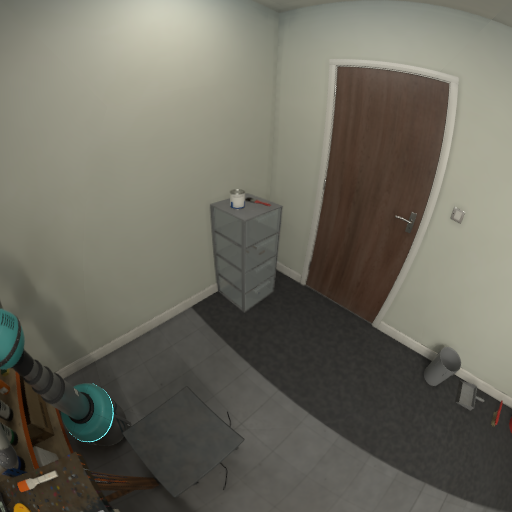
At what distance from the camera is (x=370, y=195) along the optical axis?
1.376m

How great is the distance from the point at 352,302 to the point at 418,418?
47.07 inches

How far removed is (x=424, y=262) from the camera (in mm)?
1237

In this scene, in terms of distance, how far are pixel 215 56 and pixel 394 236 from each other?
5.764 feet

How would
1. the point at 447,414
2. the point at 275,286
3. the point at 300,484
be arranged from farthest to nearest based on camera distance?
the point at 275,286 → the point at 447,414 → the point at 300,484

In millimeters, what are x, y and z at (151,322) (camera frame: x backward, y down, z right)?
(-1623, 550, -864)

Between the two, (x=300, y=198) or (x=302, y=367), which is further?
(x=300, y=198)

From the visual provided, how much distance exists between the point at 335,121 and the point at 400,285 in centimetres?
131.5

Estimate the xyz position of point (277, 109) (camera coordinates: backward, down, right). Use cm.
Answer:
(-158.2, -124.8, 18.3)

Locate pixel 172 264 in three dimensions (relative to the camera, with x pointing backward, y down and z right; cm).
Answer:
(-158.1, 6.4, -63.1)

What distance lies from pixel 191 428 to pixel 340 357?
4.007ft

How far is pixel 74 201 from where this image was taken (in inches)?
34.49

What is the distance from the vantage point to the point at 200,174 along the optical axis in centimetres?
142.3

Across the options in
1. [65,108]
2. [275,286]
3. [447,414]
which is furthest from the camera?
[275,286]

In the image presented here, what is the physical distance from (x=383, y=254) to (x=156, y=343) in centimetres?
189.8

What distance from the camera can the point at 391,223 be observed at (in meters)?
1.337

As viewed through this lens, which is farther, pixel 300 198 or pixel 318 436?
pixel 300 198

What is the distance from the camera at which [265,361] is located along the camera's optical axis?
148.7 cm

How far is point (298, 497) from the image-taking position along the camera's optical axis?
67.0cm

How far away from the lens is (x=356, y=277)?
1724mm

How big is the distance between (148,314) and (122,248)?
0.635 metres

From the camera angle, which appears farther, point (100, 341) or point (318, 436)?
point (100, 341)

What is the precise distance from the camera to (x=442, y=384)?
114.0cm
